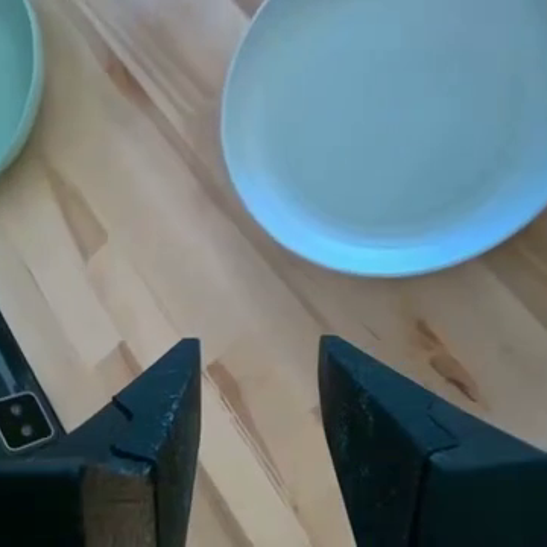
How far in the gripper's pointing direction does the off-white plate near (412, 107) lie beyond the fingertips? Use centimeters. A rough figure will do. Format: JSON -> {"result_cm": 20}
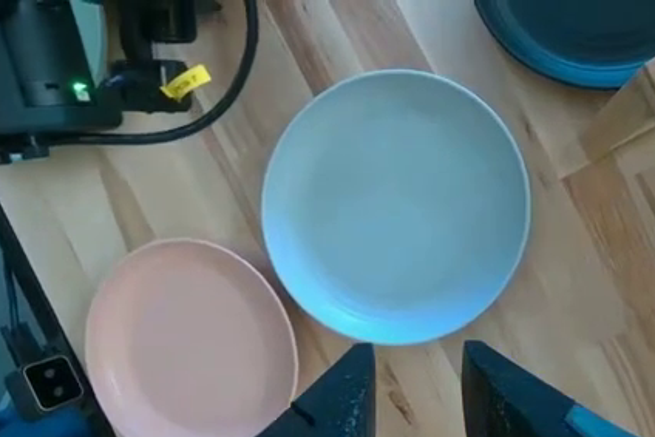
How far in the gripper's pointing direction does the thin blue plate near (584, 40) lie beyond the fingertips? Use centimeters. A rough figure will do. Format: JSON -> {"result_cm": 28}
